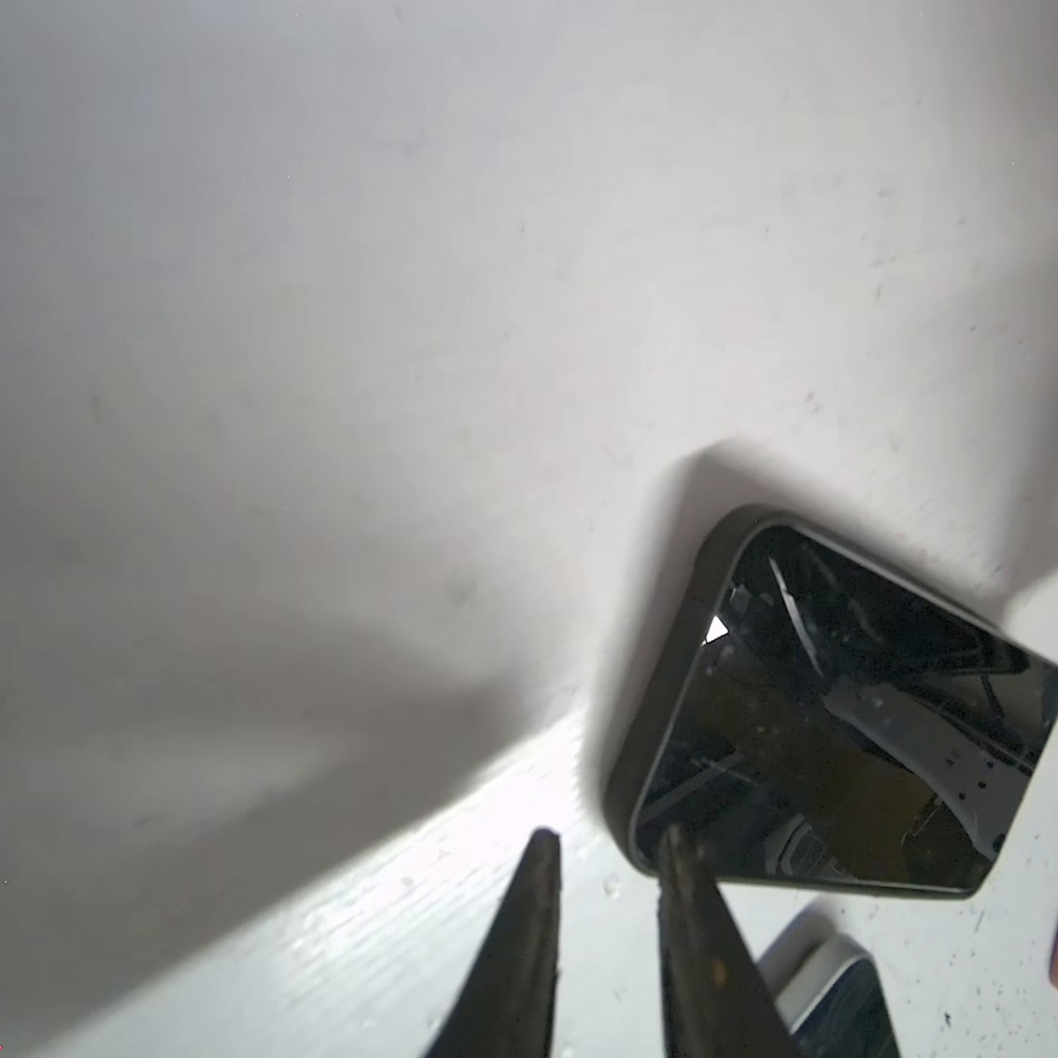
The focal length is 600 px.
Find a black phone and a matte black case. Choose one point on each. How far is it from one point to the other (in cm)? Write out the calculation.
Black phone: at (845, 721), depth ≈ 14.1 cm
Matte black case: at (721, 548), depth ≈ 11.8 cm
Difference across the image ≈ 5.2 cm
Depth difference = 14.1 - 11.8 = 2.3 cm
Total distance = √(difference across the image² + depth difference²) = √(5.2² + 2.3²) = 5.7 cm
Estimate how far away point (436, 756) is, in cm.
10.1
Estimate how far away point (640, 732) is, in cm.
12.0
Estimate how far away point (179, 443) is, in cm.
7.7
